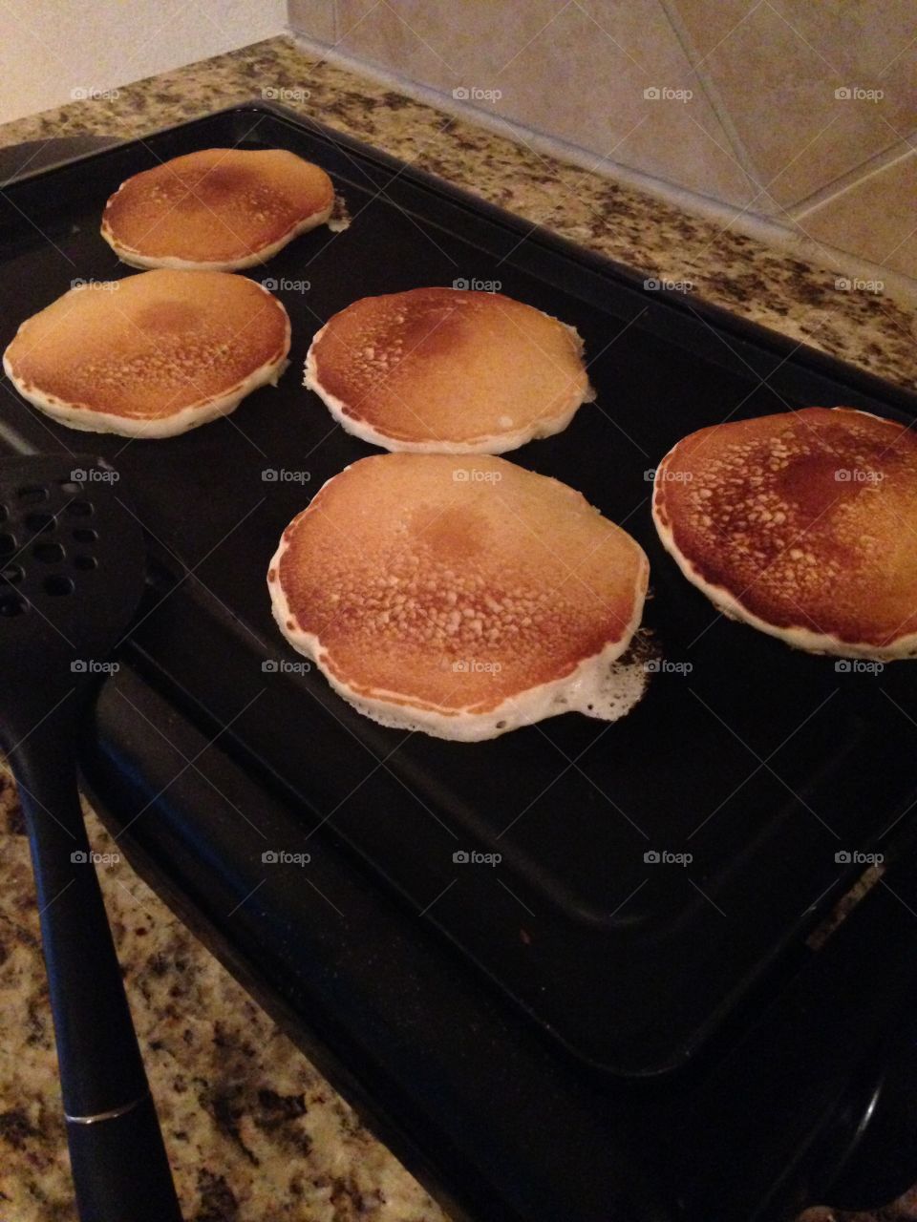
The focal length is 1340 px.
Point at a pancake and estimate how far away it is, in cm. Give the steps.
Pixel: (458, 594)
Edge pixels: (271, 561), (634, 627)
Span in the image = sqrt((634 - 271)^2 + (627 - 561)^2) = 369 px
Physical span ≈ 11.8 cm
Distance = focal length * physical span / span in the image = 1340 * 11.8 / 369 = 42.9 cm
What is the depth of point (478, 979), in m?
0.36
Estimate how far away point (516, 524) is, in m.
0.44
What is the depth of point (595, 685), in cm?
41.5
